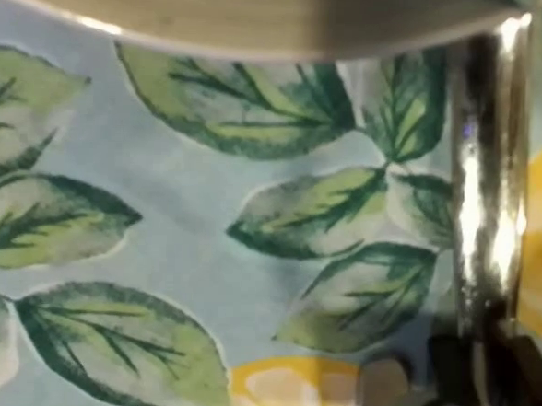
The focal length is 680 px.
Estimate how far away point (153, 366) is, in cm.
16.8
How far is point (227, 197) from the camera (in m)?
0.152
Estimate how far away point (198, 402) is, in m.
0.173
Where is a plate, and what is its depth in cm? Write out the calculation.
Position in the image: (253, 12)
Edge pixels: (45, 11), (520, 11)
Size in the image = 520 − 45 = 475 px
Physical size ≈ 7.6 cm
Depth = focal length × physical size / size in the image = 680 × 7.6 / 475 = 10.9 cm
